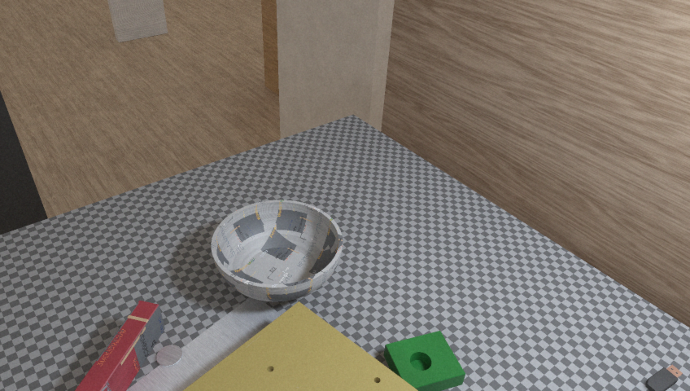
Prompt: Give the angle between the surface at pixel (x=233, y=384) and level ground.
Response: 0 degrees

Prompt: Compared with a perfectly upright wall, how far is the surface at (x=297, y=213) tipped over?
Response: 13 degrees

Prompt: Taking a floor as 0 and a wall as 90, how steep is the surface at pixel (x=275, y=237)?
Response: 41 degrees

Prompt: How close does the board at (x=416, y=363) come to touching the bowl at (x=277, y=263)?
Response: 9cm

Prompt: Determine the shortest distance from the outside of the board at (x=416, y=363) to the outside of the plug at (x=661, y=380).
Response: 19cm

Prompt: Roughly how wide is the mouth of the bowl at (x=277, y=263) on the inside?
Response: 14cm

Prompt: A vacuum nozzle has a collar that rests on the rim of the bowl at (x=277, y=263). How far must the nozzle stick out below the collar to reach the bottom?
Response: 5cm

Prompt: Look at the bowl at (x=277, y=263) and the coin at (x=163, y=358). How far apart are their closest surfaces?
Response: 8cm

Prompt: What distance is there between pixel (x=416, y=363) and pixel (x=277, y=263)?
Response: 20cm

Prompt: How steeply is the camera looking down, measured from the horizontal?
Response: 37 degrees

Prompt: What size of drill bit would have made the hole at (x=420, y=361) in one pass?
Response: 2cm

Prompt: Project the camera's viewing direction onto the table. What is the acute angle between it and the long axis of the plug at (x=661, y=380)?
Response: 57 degrees

